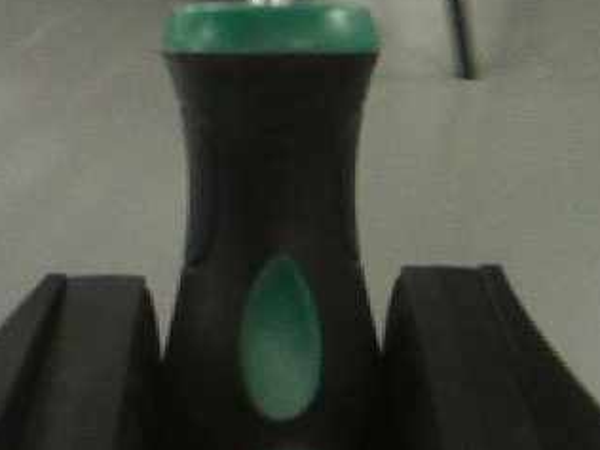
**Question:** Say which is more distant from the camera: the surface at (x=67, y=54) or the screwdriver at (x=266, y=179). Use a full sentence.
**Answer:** Ranking the surface at (x=67, y=54) and the screwdriver at (x=266, y=179) by depth, the farther comes out as the surface at (x=67, y=54).

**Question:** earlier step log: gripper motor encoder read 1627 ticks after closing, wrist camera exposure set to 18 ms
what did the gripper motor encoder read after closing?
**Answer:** 1627 ticks

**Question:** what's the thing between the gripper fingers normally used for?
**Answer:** it looks like a screwdriver handle, and a screwdriver is used for turning screws.

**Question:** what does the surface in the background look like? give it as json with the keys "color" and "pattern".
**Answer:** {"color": "grey", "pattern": "plain"}

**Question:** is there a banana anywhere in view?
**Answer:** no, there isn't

